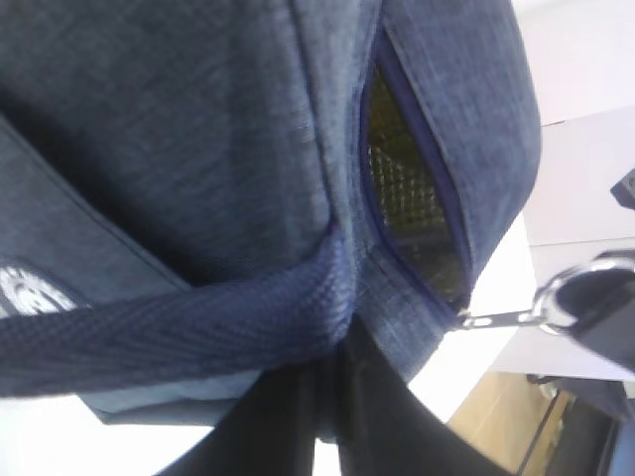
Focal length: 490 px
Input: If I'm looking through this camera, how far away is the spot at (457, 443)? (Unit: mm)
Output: ~69 mm.
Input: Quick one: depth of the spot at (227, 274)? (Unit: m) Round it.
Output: ~0.11 m.
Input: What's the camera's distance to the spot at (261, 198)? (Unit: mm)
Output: ~95 mm.
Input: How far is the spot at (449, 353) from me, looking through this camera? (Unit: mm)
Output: ~483 mm.
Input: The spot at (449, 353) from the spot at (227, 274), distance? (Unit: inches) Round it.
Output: ~17 in.
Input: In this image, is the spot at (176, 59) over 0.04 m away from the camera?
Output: Yes.
